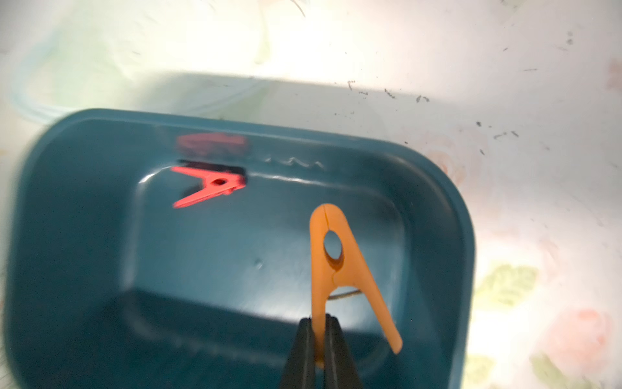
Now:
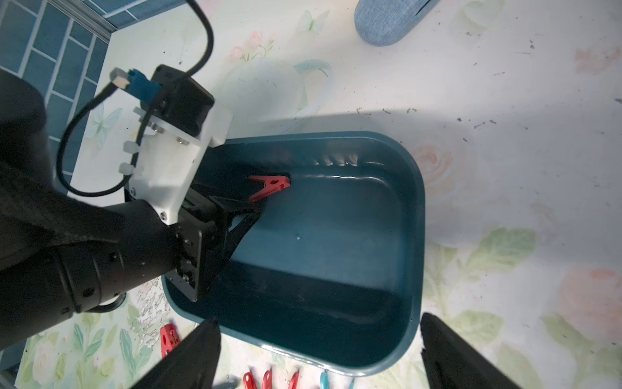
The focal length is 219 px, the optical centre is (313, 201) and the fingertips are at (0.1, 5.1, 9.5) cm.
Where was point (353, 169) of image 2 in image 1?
[344, 177]
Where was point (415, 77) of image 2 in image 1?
[430, 51]
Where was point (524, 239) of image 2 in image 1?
[526, 278]
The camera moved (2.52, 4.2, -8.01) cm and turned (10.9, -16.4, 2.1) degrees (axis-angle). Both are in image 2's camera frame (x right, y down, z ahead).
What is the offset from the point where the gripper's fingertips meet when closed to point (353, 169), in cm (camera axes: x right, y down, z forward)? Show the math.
Match in image 1: (344, 177)
Lens distortion: small
With the camera's turn undone = (344, 177) rotated by (-10.9, 16.4, -2.1) degrees = (412, 216)
Disparity in x = 412 − 353 = 59 px
Pixels from centre = 412 − 313 = 99 px
Depth = (focal length × move right − pixels from centre × move ahead) ÷ disparity = (219 × 2.52 − 99 × (-8.01)) ÷ 59 = (551.88 − (-792.99)) ÷ 59 = 1344.87 ÷ 59 = 22.8 cm
Right of the camera ≈ 4.2 cm
Down from the camera ≈ -3.1 cm
From the fingertips = (right, down, depth) − fingertips = (4.2, -3.1, 22.8) − (0.1, 5.1, 9.5) = (4.1, -8.2, 13.3) cm
Is that point where the fingertips would close? no
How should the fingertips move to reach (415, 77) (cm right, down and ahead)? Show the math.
Match in image 1: (430, 51)
Lens distortion: small
With the camera's turn undone = (430, 51) rotated by (-10.9, 16.4, -2.1) degrees = (500, 77)
Disparity in x = 500 − 415 = 85 px
Pixels from centre = 500 − 313 = 187 px
Depth = (focal length × move right − pixels from centre × move ahead) ÷ disparity = (219 × 2.52 − 187 × (-8.01)) ÷ 85 = (551.88 − (-1497.87)) ÷ 85 = 2049.75 ÷ 85 = 24.1 cm
Right of the camera ≈ 11.2 cm
Down from the camera ≈ -12.7 cm
From the fingertips = (right, down, depth) − fingertips = (11.2, -12.7, 24.1) − (0.1, 5.1, 9.5) = (11.1, -17.8, 14.6) cm
Is that point where the fingertips would close? no
